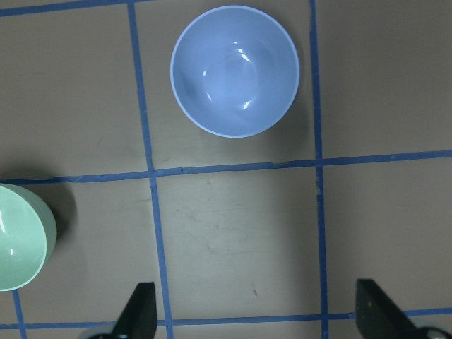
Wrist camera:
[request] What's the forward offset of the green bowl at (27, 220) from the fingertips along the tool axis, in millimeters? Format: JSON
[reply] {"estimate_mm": 317}
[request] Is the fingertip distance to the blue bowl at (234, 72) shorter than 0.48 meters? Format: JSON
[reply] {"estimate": true}
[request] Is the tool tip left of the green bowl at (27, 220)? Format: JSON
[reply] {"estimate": false}
